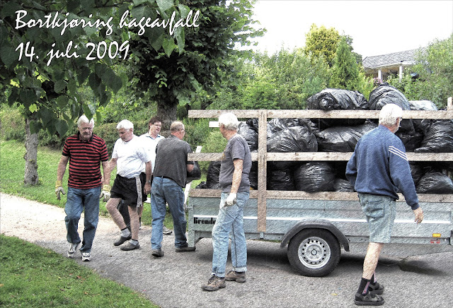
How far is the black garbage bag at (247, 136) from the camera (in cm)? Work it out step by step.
Endpoints: (239, 123), (257, 149)
Actual span ≈ 41.4 cm
Span in pixels = √((257 - 239)² + (149 - 123)²) = 32 px
Focal length ≈ 490 px
Distance from the camera = focal length · actual span / span in pixels = 490 · 41.4 / 32 = 633.9 cm
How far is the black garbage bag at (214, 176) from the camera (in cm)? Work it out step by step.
Endpoints: (214, 161), (212, 188)
Actual span ≈ 36.2 cm
Span in pixels = √((214 - 212)² + (188 - 161)²) = 27 px
Distance from the camera = focal length · actual span / span in pixels = 490 · 36.2 / 27 = 657.0 cm
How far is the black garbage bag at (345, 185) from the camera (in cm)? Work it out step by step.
Endpoints: (334, 187), (352, 187)
Actual span ≈ 22.5 cm
Span in pixels = 352 - 334 = 18 px
Distance from the camera = focal length · actual span / span in pixels = 490 · 22.5 / 18 = 612.5 cm
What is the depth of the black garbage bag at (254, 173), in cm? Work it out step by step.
Endpoints: (253, 161), (253, 189)
Actual span ≈ 35.1 cm
Span in pixels = 189 - 161 = 28 px
Distance from the camera = focal length · actual span / span in pixels = 490 · 35.1 / 28 = 614.2 cm
